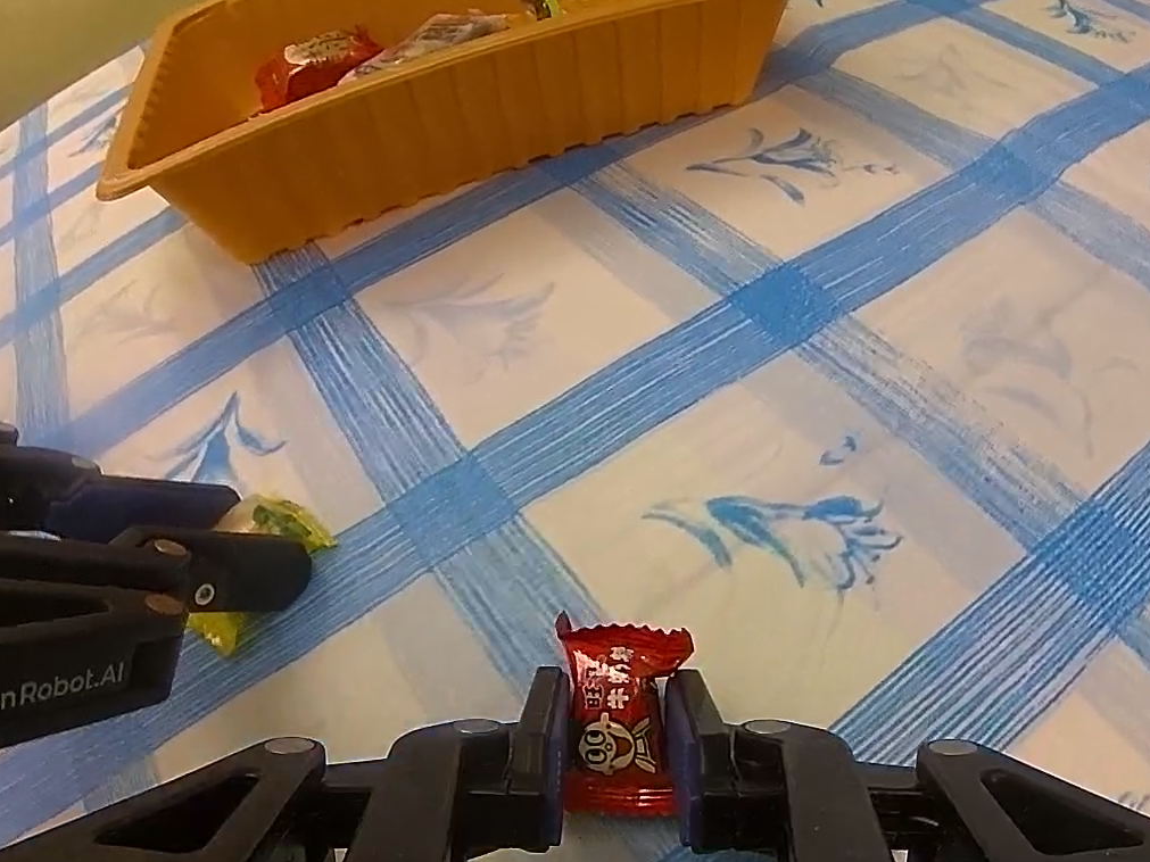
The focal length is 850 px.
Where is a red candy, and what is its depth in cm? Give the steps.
Position in the image: (614, 662)
Edge pixels: (603, 812), (626, 625)
Apparent size = √((626 - 603)² + (812 - 625)²) = 188 px
Physical size ≈ 3.4 cm
Distance from the camera = focal length × physical size / apparent size = 850 × 3.4 / 188 = 15.4 cm
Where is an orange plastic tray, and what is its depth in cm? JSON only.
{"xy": [462, 113], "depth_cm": 27.3}
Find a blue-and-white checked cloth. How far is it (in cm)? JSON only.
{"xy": [1050, 380], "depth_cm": 21.2}
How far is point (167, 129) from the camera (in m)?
0.292
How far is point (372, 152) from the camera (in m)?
0.272
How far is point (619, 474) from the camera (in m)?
0.214
